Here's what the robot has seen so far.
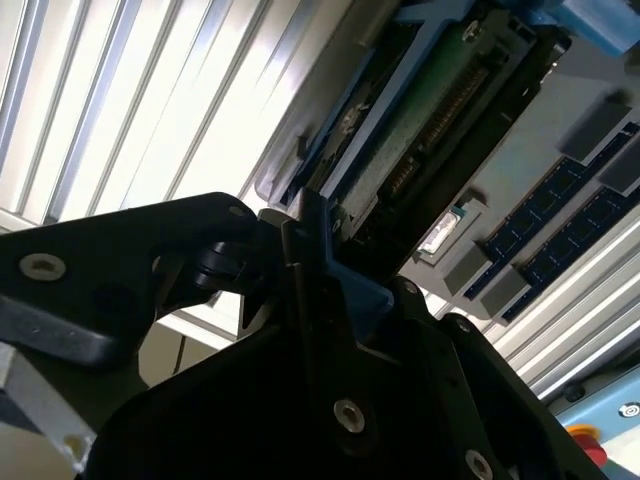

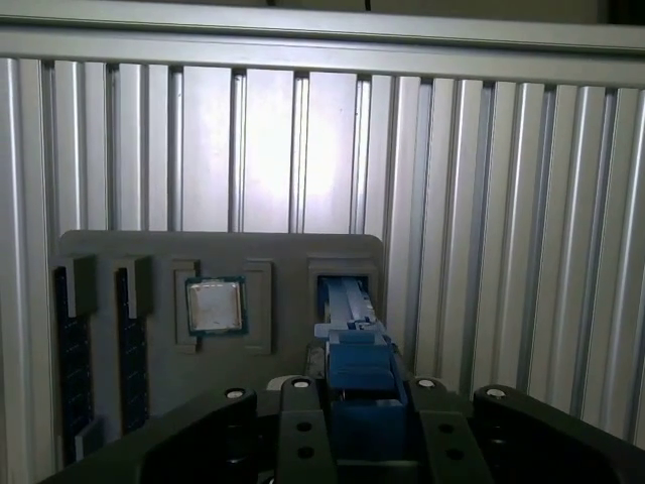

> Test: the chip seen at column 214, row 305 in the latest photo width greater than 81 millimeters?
Nope
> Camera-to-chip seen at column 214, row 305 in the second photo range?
245 millimeters
